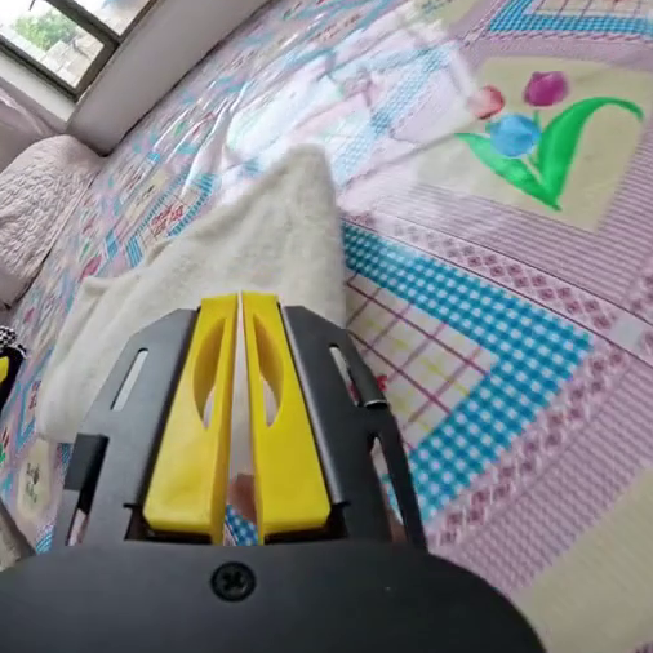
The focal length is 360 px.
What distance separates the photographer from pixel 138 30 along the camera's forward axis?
1.244 metres

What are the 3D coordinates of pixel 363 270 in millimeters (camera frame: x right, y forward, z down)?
(28, 274, -42)

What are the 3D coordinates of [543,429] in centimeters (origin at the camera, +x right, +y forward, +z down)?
(10.8, 16.2, 5.0)

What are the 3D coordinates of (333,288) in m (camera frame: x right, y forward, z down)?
(0.005, 0.234, -0.024)

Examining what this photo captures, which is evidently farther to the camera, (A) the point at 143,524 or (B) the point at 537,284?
(B) the point at 537,284

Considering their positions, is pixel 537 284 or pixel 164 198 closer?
pixel 537 284

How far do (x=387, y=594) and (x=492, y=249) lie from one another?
0.214 m

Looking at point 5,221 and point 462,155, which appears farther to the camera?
point 5,221

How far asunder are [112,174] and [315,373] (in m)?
1.652

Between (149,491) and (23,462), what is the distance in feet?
2.462

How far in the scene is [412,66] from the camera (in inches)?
14.17

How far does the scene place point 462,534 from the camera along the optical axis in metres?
0.160

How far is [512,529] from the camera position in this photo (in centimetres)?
14.9

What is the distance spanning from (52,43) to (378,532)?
2.672 metres

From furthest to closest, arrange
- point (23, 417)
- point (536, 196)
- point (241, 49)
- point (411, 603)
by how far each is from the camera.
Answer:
point (241, 49)
point (23, 417)
point (536, 196)
point (411, 603)

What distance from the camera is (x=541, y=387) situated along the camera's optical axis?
0.561 feet

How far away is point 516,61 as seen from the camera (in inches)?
10.38

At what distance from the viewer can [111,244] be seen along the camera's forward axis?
764mm

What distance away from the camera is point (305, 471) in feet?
0.230

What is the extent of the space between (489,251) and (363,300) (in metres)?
0.092

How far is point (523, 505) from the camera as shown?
152 mm

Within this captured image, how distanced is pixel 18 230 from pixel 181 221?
1646mm

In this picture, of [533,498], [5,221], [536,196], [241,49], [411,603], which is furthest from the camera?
[5,221]
